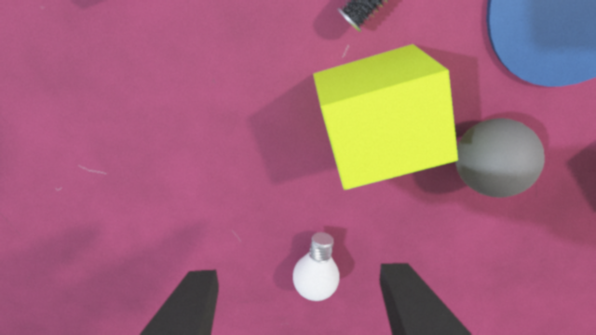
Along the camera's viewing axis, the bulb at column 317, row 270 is 0.245 m out.
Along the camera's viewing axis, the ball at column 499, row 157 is 0.194 m out.
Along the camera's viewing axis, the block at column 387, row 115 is 0.167 m out.
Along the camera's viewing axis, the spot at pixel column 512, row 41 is 0.201 m out.
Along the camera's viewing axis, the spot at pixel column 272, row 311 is 0.296 m out.
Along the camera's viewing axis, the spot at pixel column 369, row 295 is 0.291 m out.
